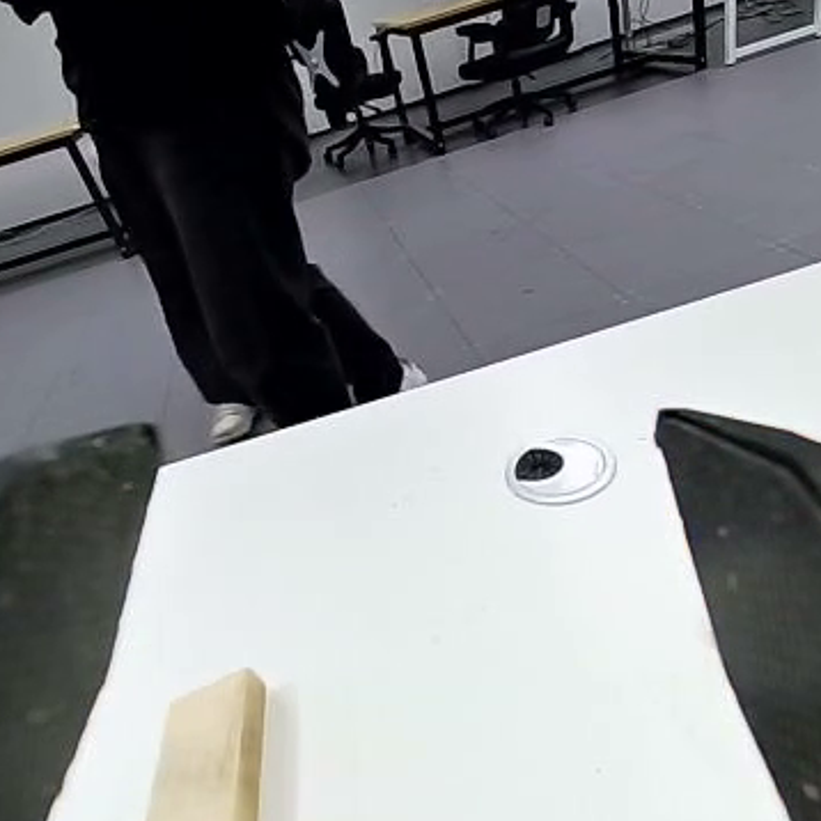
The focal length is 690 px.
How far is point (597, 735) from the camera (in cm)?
26.2
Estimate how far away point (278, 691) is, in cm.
31.4
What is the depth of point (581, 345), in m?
0.49
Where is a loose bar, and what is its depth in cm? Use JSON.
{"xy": [200, 799], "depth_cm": 26.9}
